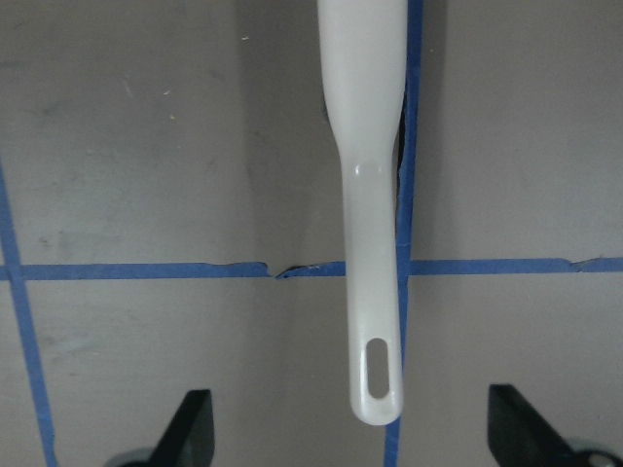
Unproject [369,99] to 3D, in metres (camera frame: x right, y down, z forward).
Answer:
(0.025, -0.060, 0.199)

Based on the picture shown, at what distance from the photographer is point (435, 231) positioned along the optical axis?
0.905 feet

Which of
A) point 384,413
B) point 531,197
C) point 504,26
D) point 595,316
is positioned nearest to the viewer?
point 384,413

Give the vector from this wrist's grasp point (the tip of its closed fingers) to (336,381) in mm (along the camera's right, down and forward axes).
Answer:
(4, 41, 144)

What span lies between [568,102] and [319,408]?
0.807 feet

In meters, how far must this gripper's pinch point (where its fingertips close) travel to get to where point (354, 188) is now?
0.093

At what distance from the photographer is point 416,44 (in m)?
0.244

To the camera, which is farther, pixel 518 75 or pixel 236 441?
pixel 236 441

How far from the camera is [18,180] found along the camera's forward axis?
0.258 m

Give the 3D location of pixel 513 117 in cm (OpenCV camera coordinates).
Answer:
(11.5, -6.8, 25.8)

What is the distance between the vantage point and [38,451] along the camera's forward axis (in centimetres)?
31.2

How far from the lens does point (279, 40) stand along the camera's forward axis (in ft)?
0.795

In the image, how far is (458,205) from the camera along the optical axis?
0.892 feet

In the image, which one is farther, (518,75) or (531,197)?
(531,197)

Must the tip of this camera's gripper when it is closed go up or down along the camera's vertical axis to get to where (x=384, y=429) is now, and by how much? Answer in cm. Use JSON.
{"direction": "down", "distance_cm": 7.9}

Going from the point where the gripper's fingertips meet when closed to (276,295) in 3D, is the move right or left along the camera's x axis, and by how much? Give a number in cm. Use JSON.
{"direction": "left", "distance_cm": 3.5}

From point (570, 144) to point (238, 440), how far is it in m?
0.287

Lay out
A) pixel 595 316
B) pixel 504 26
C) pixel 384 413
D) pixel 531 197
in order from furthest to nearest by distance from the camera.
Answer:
pixel 595 316, pixel 531 197, pixel 504 26, pixel 384 413

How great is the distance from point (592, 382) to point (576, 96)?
195 millimetres

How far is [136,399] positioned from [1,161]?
17.0 cm

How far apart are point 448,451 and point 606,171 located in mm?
217

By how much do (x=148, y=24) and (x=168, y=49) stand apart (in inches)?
0.61

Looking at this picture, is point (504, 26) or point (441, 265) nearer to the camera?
point (504, 26)

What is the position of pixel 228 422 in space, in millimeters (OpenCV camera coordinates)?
(-58, 129, 310)

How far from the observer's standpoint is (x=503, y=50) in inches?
9.75

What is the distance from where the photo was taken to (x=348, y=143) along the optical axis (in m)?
0.206

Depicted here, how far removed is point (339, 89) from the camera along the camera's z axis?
200mm
